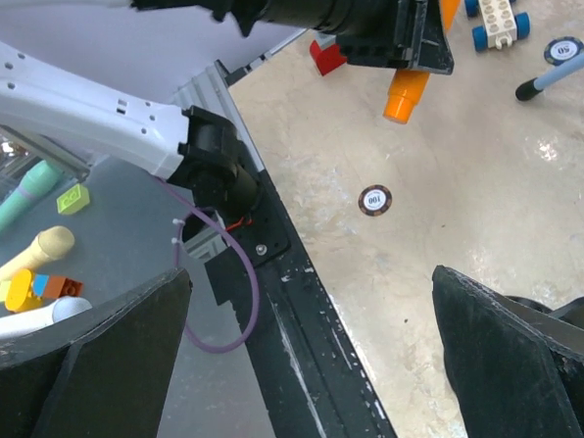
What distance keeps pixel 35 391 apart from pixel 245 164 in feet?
1.80

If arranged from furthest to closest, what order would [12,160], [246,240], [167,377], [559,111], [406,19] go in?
[12,160] > [246,240] > [559,111] > [406,19] > [167,377]

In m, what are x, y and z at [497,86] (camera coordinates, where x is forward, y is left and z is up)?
(0.488, -0.241, 0.155)

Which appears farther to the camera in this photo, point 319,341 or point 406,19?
point 319,341

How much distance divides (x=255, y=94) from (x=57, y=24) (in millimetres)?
283

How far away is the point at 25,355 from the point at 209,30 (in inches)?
27.64

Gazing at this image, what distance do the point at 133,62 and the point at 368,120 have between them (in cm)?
38.7

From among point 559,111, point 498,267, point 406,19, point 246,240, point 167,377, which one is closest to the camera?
point 167,377

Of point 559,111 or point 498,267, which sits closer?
point 498,267

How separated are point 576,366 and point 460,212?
0.40 metres

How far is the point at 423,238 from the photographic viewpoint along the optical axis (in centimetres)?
45.2

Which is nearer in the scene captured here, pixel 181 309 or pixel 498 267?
pixel 181 309

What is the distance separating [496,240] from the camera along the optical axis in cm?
41.8

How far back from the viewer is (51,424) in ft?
0.24

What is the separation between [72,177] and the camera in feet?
2.49

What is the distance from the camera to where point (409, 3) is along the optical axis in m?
0.33

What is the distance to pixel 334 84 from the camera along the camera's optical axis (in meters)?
0.60

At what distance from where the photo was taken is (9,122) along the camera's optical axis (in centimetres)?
38.2

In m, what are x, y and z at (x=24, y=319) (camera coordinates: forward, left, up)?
(0.597, 0.368, -0.139)

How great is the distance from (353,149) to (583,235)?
272mm

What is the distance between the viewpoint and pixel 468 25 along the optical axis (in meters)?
0.54

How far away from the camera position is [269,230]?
0.54 m

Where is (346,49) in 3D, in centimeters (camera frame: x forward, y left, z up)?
(37.8, -4.9, 15.1)
